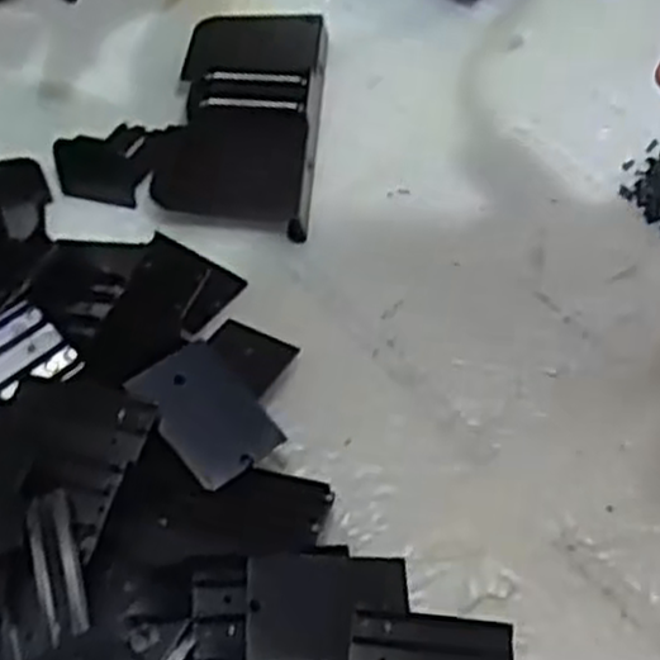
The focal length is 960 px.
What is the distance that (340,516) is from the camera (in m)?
0.366

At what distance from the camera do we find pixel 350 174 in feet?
1.612

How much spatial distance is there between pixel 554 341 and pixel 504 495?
3.05 inches

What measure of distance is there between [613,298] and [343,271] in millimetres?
123

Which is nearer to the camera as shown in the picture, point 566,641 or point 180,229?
point 566,641

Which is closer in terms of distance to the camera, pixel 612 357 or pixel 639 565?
pixel 639 565

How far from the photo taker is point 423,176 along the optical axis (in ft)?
1.564

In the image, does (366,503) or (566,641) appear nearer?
(566,641)

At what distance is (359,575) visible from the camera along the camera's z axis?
33.8cm

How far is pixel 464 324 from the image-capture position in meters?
0.417

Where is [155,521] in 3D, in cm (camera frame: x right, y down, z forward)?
(-6.0, 6.6, 34.4)

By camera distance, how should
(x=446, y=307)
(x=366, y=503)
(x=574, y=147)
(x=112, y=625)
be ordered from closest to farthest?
(x=112, y=625)
(x=366, y=503)
(x=446, y=307)
(x=574, y=147)

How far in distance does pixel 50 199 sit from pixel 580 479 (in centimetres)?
28.5

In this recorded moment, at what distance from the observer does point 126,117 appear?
0.512 m

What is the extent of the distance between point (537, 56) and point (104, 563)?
0.360 metres

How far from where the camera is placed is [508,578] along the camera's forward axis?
1.134 feet

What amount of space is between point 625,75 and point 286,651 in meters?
0.359

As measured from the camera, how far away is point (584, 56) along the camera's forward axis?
52.4cm

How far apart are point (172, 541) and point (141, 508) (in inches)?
0.65

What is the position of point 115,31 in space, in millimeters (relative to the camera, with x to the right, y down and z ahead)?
(-132, -186, 603)

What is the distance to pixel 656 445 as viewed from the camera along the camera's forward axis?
0.375 metres

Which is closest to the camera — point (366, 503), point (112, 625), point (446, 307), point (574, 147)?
point (112, 625)

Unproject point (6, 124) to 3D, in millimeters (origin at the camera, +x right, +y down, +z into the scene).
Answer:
(-173, -111, 530)
